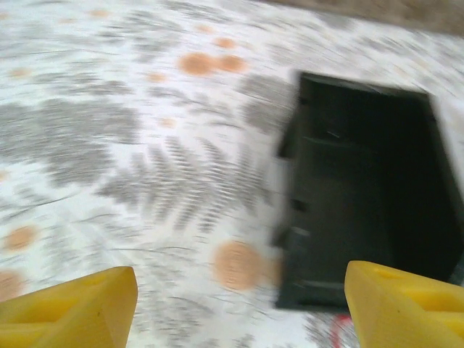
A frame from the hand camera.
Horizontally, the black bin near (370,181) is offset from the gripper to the right.
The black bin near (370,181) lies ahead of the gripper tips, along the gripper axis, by 7 in.
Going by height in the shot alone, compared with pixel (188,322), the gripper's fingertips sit higher.
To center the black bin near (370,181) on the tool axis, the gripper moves 5 in to the right and 2 in down.
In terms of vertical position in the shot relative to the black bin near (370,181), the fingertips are further down.
